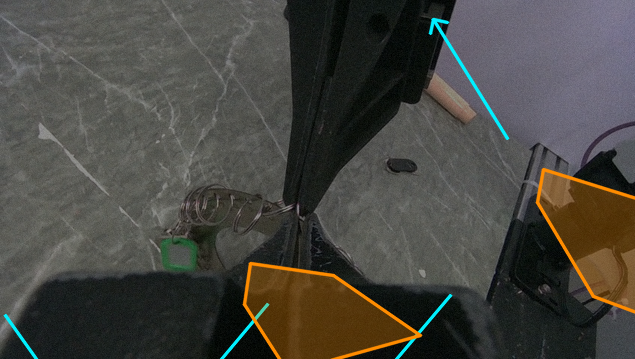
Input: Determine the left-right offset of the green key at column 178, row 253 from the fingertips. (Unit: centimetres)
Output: left by 7.8 cm
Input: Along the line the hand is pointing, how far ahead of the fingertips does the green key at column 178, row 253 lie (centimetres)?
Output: 0.8 cm
